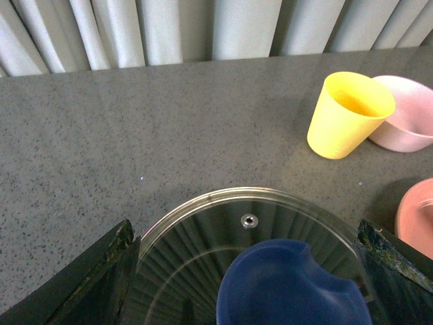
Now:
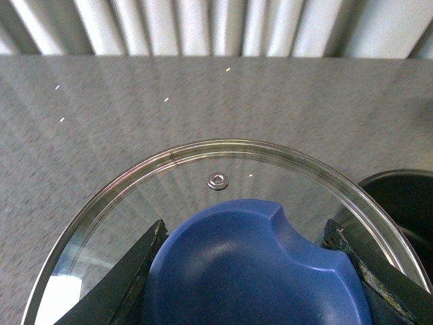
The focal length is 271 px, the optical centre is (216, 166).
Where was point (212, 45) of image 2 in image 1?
[45, 59]
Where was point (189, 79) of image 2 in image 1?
[14, 105]
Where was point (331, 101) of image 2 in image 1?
[187, 111]
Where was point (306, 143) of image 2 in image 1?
[153, 167]
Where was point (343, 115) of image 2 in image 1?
[199, 126]
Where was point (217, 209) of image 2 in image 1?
moved
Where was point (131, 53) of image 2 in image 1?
out of view
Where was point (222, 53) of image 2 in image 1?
[62, 68]
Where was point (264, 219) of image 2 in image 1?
moved
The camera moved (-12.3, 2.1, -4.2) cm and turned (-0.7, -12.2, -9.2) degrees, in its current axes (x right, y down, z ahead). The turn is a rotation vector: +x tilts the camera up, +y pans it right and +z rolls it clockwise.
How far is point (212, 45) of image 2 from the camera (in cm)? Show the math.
Same point in image 1: (45, 59)
Lens distortion: small
Corrected for the turn = (45, 59) rotated by (0.7, 12.2, 9.2) degrees = (133, 46)
Parallax in x = 133 - 212 = -79 px
Pixels from centre = 133 - 216 = -83 px
Depth = (focal length * move right - pixels from centre * move ahead) / parallax = (271 * (-12.3) - (-83) * (-4.2)) / (-79) = (-3333.3 - 348.6) / (-79) = -3681.9 / (-79) = 46.6 cm
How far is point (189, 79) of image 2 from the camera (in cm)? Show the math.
Same point in image 1: (14, 105)
Lens distortion: small
Corrected for the turn = (14, 105) rotated by (0.7, 12.2, 9.2) degrees = (102, 85)
Parallax in x = 102 - 189 = -87 px
Pixels from centre = 102 - 216 = -114 px
Depth = (focal length * move right - pixels from centre * move ahead) / parallax = (271 * (-12.3) - (-114) * (-4.2)) / (-87) = (-3333.3 - 478.8) / (-87) = -3812.1 / (-87) = 43.8 cm
